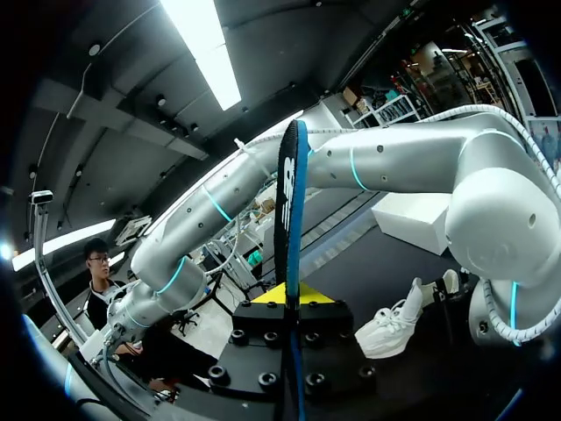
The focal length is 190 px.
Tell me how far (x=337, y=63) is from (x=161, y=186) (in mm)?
5619

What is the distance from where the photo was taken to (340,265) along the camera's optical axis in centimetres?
83.3

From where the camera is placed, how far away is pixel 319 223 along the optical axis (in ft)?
5.074

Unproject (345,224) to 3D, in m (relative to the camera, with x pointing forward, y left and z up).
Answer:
(1.194, -0.347, -0.060)

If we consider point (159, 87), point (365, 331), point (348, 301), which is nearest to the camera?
point (365, 331)

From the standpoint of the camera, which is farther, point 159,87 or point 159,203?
point 159,203

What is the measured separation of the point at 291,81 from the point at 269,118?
122.5cm

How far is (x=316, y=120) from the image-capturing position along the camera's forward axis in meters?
4.634

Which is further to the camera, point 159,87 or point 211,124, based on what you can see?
point 211,124

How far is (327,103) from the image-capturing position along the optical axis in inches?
176.38

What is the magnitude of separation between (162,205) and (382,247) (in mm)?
5601

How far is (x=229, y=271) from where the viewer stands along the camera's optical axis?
1.999 metres

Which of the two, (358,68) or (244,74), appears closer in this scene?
(244,74)

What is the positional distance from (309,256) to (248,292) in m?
1.183

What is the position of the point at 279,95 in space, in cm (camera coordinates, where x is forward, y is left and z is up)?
(430.8, 40.2, 334.5)

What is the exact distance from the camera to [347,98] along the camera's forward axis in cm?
412.2

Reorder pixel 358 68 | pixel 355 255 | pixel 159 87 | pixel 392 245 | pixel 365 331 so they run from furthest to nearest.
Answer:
pixel 358 68
pixel 159 87
pixel 355 255
pixel 392 245
pixel 365 331

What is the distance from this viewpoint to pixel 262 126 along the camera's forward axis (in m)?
4.455

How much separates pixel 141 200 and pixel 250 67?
15.308 feet

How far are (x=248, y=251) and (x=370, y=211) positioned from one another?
155.49 inches

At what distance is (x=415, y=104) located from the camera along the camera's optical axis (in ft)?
7.404

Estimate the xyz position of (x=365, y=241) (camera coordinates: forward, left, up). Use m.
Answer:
(0.863, -0.359, -0.127)

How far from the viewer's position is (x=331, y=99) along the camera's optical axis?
4.461 metres
